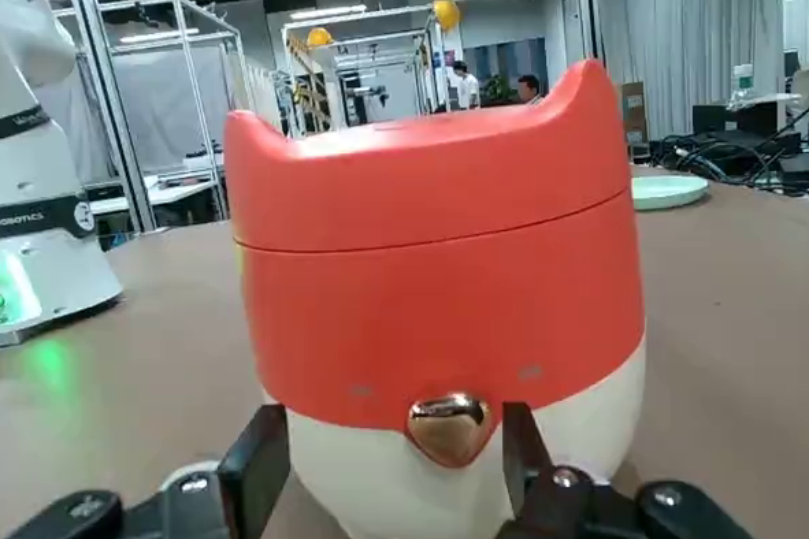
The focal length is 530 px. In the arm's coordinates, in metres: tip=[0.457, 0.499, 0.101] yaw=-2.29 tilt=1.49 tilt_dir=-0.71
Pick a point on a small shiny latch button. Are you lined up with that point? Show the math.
Small shiny latch button: pixel (449, 428)
Going straight down, the gripper lands: below the picture
Gap right in the picture ≈ 0.014 m
Gap up in the picture ≈ 0.008 m
Picture right, in the arm's axes = (cos(yaw), sin(yaw)) = (cos(-2.29), sin(-2.29)) = (-0.659, -0.752)
Picture up, in the arm's axes = (-sin(yaw), cos(yaw)) = (0.752, -0.659)
Move = gap right * picture right + gap up * picture up = 0.014 * (-0.659, -0.752) + 0.008 * (0.752, -0.659) = (-0.003, -0.016) m
Goal = tip + move = (0.457, 0.499) + (-0.003, -0.016) = (0.454, 0.483) m
Distance to move = sqrt((-0.003)^2 + (-0.016)^2) = 0.016 m
Lined up (within 0.02 m)? 0.016 < 0.02, so yes
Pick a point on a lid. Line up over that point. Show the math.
Lid: pixel (433, 182)
Going straight down, the gripper lands: below the picture
Gap right in the picture ≈ 0.019 m
Gap up in the picture ≈ 0.014 m
Picture right, in the arm's axes = (cos(yaw), sin(yaw)) = (cos(-2.29), sin(-2.29)) = (-0.659, -0.752)
Picture up, in the arm's axes = (-sin(yaw), cos(yaw)) = (0.752, -0.659)
Move = gap right * picture right + gap up * picture up = 0.019 * (-0.659, -0.752) + 0.014 * (0.752, -0.659) = (-0.002, -0.024) m
Goal = tip + move = (0.457, 0.499) + (-0.002, -0.024) = (0.455, 0.475) m
Distance to move = sqrt((-0.002)^2 + (-0.024)^2) = 0.024 m
Lined up already (within 0.02 m)? 0.024 >= 0.02, so no
